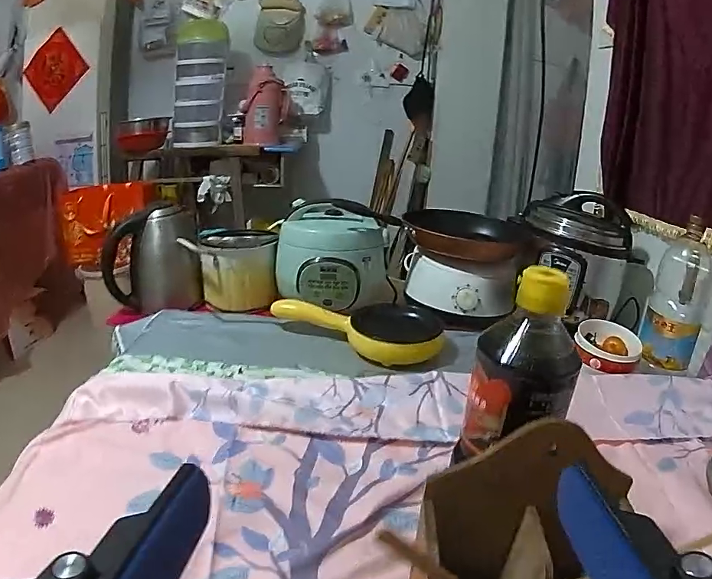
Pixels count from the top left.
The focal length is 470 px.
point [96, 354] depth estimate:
1710 millimeters.
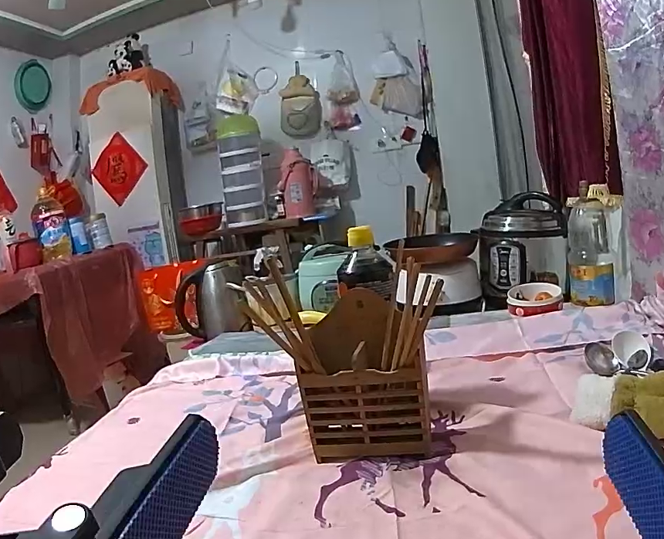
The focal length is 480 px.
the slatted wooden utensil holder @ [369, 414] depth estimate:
533 millimeters.
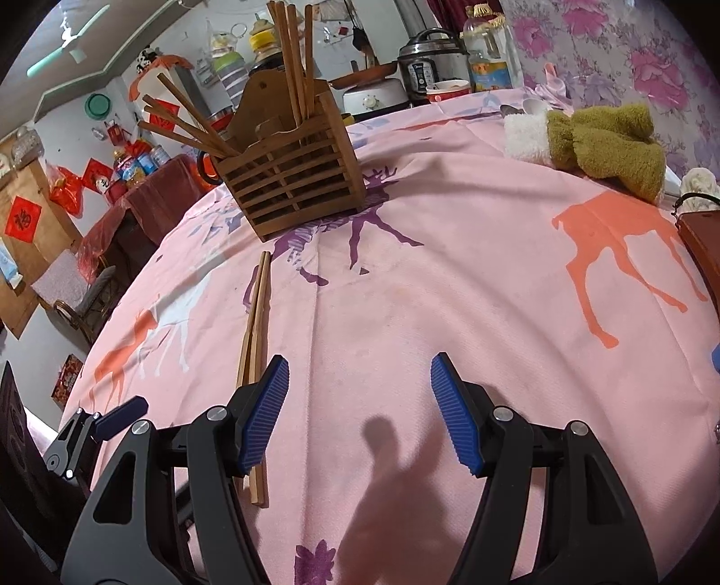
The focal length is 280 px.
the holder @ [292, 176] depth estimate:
280 millimeters.
